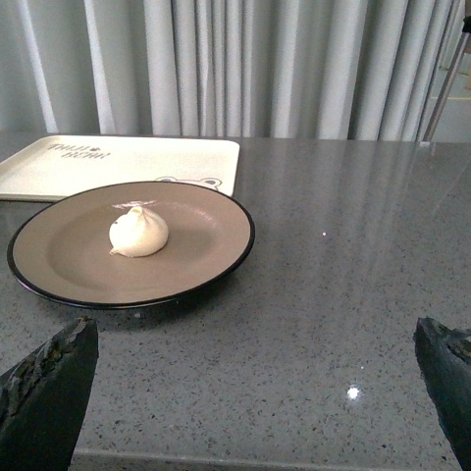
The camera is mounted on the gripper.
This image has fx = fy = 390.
fingertips to the taupe plate at (60, 257) under 0.4 meters?
(A) Yes
(B) No
=> A
